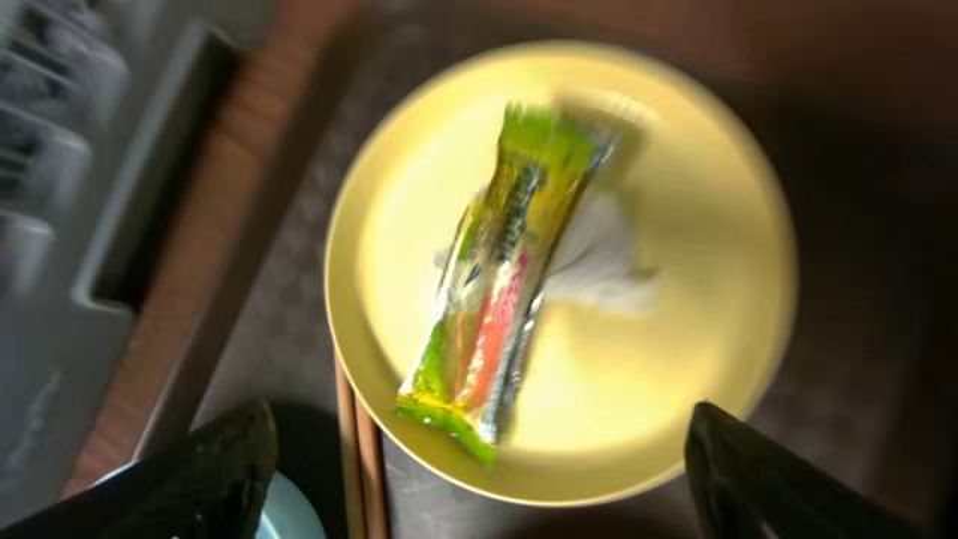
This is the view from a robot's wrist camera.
the yellow plate at (623,369) lateral offset from jaws = 6.1cm to the right
L/R of the long green-and-orange snack wrapper at (511,225) w.r.t. gripper = right
forward distance from fingertips along the gripper's axis to the yellow plate at (623,369) = 9.3cm
the long green-and-orange snack wrapper at (511,225) approach depth from the gripper tips = 9.8cm
